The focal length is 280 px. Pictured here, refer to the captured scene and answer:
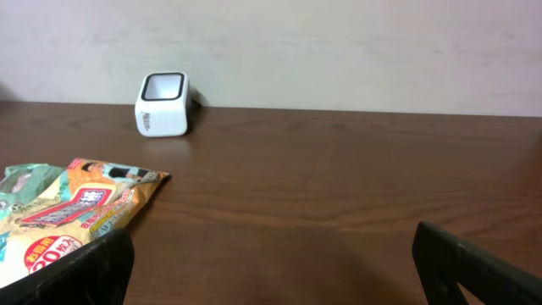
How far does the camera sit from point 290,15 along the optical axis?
1.661 ft

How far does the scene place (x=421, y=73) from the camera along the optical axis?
537 mm

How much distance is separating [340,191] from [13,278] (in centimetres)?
34.3

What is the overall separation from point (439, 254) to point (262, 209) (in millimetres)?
266

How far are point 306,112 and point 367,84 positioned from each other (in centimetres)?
13.5

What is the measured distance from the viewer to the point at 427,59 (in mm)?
524

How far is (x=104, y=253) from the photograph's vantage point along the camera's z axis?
0.255ft

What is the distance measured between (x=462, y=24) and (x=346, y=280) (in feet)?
1.646

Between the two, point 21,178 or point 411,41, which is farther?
point 411,41

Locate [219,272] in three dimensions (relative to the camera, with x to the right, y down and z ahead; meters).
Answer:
(-0.047, 0.118, 0.266)

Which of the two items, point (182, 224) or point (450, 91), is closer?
point (182, 224)

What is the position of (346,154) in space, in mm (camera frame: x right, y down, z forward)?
(126, 5, 442)

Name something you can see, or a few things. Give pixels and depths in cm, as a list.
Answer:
- white scanner (163, 104): 46.8 cm
- orange snack bag (77, 207): 30.3 cm

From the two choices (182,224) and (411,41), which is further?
(411,41)

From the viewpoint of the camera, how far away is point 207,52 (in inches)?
21.78

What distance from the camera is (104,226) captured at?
0.915 ft

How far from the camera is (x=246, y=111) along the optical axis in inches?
23.38

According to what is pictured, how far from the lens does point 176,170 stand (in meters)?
0.419
